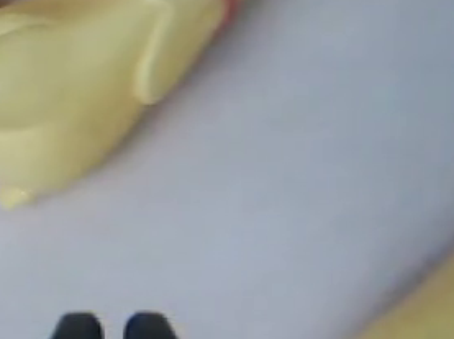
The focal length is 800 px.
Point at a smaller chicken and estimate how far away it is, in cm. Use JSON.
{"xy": [35, 85], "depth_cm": 28.4}
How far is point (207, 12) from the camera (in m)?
0.32
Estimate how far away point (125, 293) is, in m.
0.34
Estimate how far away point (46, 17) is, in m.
0.30
